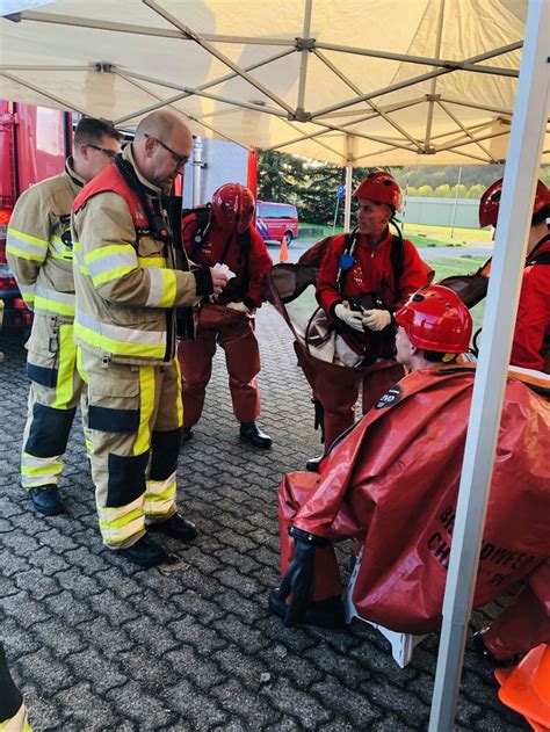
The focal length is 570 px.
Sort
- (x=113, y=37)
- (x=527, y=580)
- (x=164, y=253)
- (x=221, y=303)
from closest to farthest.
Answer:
(x=527, y=580)
(x=164, y=253)
(x=113, y=37)
(x=221, y=303)

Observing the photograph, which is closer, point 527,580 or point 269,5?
point 527,580

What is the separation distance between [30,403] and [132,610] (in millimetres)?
1372

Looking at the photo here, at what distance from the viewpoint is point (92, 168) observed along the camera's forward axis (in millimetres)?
3141

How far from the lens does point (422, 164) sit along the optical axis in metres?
5.62

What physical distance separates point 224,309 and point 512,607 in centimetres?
261

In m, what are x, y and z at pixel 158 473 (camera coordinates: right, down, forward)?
(-0.61, 0.57, 3.03)

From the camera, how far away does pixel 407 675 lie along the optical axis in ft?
7.25

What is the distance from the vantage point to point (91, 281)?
8.34 feet

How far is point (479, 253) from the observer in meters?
17.5

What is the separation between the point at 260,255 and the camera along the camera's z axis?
413 centimetres

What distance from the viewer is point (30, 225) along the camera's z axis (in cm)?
302

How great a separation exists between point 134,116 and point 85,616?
12.1 ft

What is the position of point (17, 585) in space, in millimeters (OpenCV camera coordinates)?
(-1148, 980, 2568)

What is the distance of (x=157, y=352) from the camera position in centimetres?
261

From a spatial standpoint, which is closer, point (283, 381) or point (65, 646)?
point (65, 646)

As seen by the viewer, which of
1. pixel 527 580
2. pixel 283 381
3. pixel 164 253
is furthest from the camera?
pixel 283 381

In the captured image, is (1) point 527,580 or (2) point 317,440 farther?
(2) point 317,440

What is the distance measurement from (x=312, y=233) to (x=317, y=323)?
83.3 ft

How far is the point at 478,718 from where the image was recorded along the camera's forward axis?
203cm

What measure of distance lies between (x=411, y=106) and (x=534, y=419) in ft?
11.1

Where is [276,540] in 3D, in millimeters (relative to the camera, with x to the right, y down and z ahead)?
(9, 931, 3076)

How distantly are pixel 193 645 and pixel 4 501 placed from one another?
160 cm
